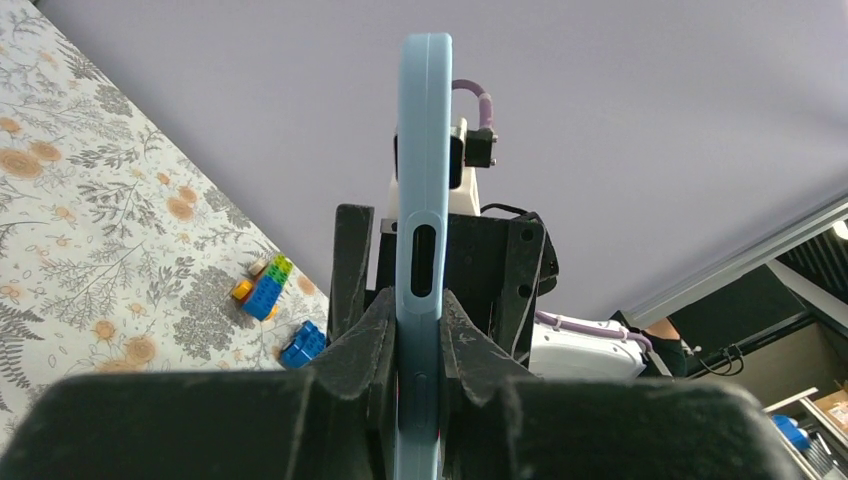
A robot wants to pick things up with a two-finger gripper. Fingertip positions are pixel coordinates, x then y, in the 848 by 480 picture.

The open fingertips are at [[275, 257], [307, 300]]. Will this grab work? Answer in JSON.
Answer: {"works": false, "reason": "slips"}

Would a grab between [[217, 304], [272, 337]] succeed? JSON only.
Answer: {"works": false, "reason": "off_balance"}

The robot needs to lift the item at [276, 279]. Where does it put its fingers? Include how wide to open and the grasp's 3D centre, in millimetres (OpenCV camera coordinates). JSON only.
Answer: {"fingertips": [[243, 267], [276, 316]], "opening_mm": 86, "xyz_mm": [-240, 68, 619]}

